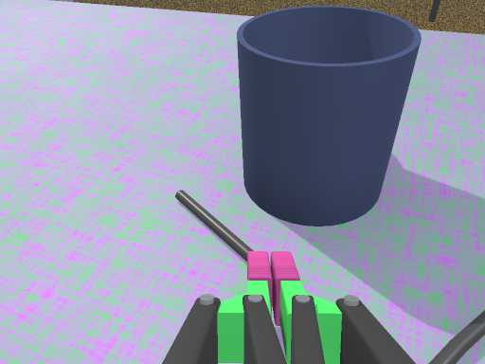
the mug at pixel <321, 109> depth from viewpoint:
16.7 cm
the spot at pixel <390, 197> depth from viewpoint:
23.0 cm
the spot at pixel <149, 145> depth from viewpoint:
28.5 cm
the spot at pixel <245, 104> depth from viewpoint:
19.5 cm
